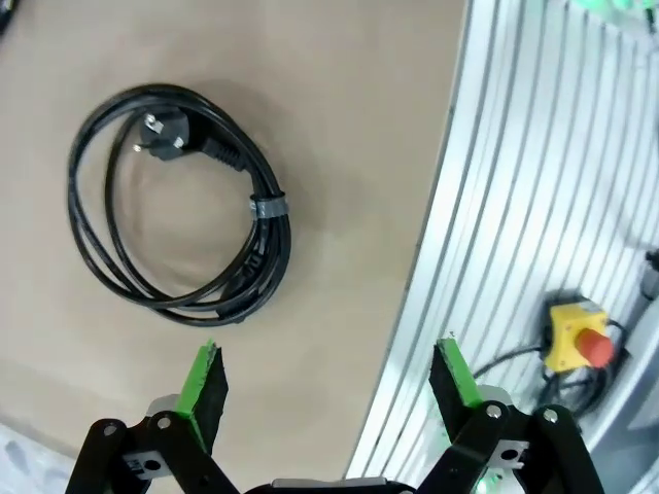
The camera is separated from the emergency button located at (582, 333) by 37.0 centimetres.
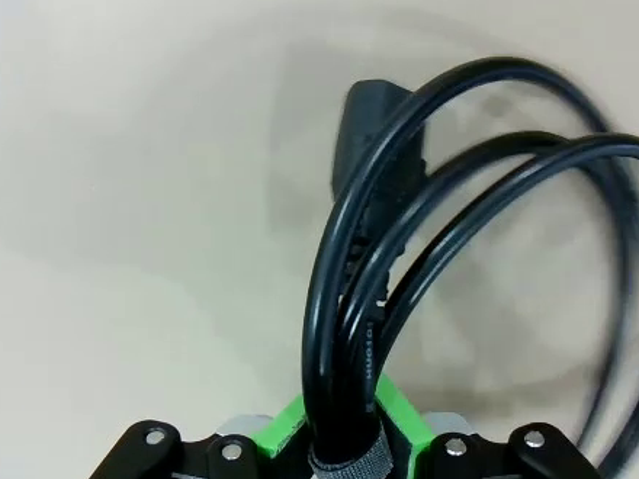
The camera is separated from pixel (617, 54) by 15.1 centimetres.
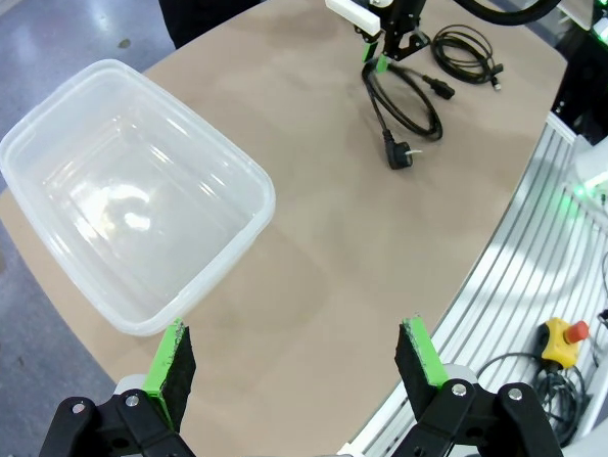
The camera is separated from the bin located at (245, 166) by 36.8 centimetres.
